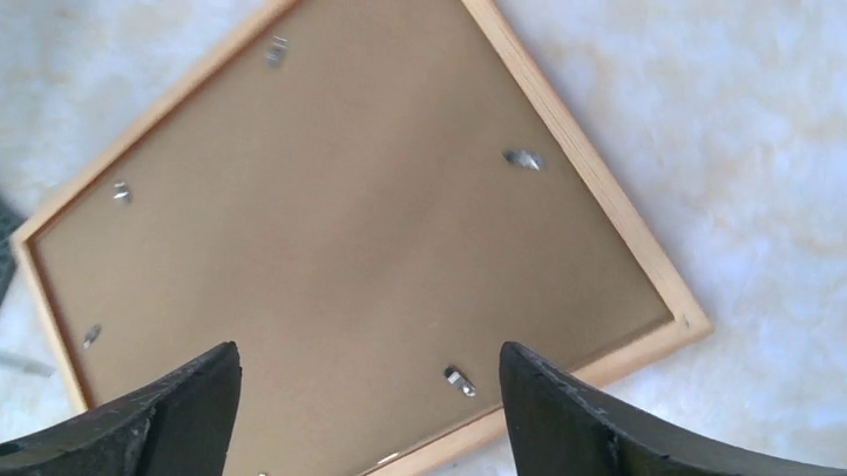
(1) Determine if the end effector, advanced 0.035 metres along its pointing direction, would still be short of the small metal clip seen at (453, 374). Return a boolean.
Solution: True
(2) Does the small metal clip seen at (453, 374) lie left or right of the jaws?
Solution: right
